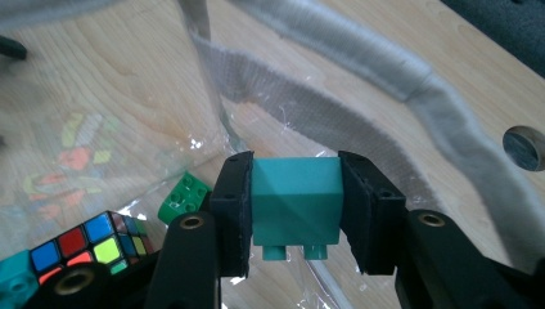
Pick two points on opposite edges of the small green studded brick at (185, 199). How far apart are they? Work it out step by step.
Actual size ≈ 4.8 cm
Opposite edges: (166, 224), (201, 180)
Size in the image = sqrt((201 - 166)^2 + (224 - 180)^2) = 56 px
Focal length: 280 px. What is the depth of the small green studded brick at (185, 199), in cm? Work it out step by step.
Depth = focal length * actual size / size in the image = 280 * 4.8 / 56 = 24.0 cm
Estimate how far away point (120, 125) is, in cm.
27.9
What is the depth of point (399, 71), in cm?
7.0
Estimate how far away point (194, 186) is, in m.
0.24
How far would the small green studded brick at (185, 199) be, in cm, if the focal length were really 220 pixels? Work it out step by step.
Depth = focal length * actual size / size in the image = 220 * 4.8 / 56 = 18.9 cm
